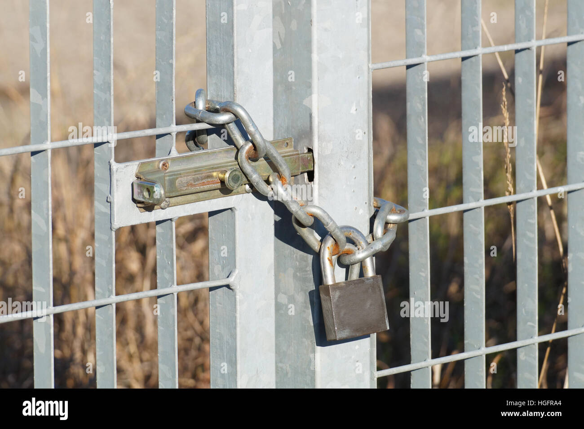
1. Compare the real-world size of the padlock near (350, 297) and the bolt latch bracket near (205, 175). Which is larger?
the bolt latch bracket
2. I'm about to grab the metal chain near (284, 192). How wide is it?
approx. 2.4 centimeters
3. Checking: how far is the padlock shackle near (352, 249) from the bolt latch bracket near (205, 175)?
approx. 13.0 centimeters
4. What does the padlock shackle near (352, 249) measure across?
approx. 4.0 centimeters
